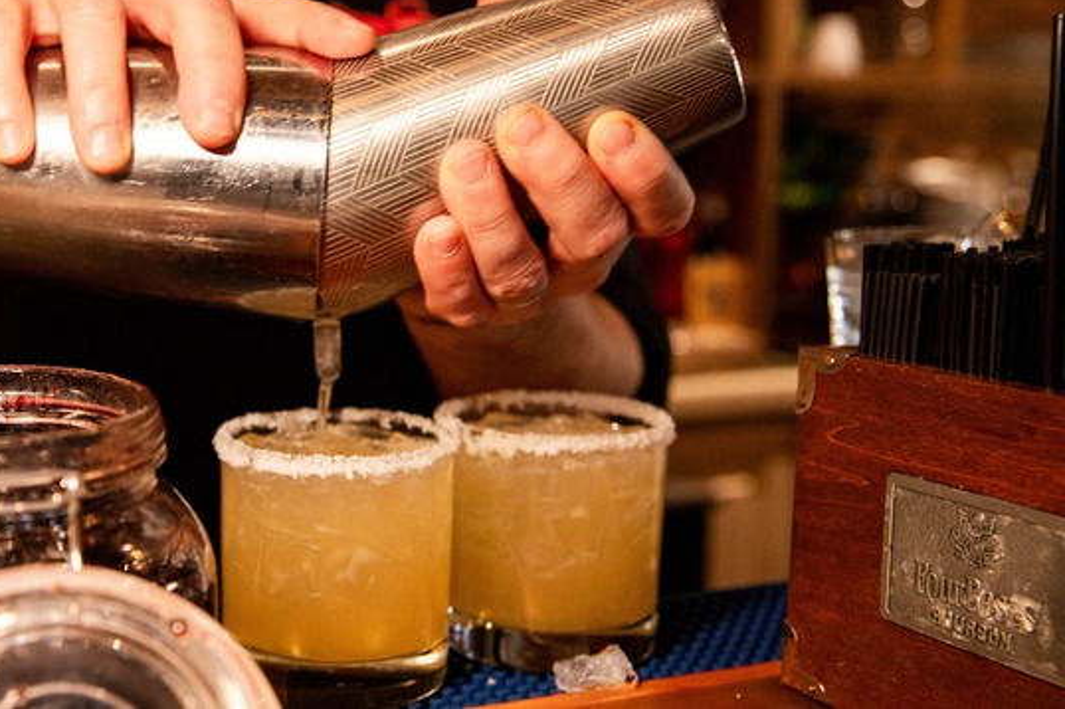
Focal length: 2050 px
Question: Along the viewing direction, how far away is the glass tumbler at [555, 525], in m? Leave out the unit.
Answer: 0.730

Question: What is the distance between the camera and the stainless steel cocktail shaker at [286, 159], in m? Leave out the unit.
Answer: 0.673

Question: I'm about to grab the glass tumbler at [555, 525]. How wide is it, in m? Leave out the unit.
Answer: 0.074

